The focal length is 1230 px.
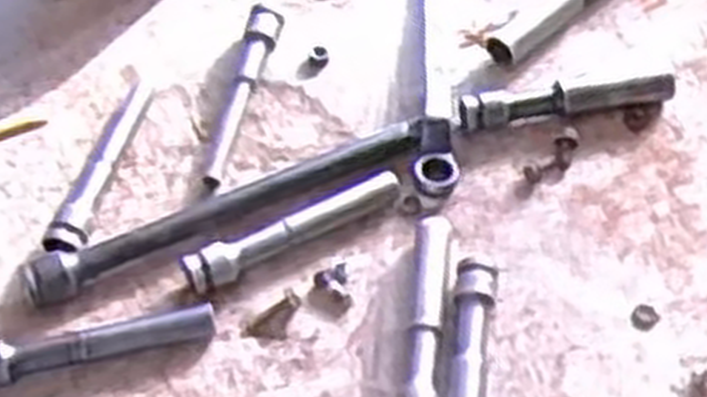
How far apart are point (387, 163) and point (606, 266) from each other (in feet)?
0.442

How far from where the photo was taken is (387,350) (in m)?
0.638

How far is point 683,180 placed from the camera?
2.314ft

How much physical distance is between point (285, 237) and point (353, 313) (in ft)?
0.183

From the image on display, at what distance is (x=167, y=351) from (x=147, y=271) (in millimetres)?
52

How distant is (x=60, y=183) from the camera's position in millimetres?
702

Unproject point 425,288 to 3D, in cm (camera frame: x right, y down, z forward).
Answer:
(3.8, 4.7, 64.5)

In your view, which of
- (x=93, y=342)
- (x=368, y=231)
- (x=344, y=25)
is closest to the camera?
(x=93, y=342)

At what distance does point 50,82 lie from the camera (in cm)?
75.3

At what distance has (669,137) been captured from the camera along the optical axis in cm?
72.4

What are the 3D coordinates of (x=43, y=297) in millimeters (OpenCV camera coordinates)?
(-160, 51, 639)

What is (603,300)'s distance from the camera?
65.6 centimetres

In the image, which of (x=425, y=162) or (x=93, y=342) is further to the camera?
(x=425, y=162)

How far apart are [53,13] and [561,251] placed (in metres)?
0.357

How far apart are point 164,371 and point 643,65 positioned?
0.347 meters

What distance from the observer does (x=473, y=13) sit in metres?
0.784

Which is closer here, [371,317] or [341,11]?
[371,317]

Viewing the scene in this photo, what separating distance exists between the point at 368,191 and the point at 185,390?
0.151 metres

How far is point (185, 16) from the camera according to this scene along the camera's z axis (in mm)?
779

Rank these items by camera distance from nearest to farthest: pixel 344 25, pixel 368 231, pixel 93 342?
pixel 93 342 < pixel 368 231 < pixel 344 25

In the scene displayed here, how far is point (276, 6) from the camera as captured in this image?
785mm

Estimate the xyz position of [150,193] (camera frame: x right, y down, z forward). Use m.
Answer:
(-0.115, -0.003, 0.696)
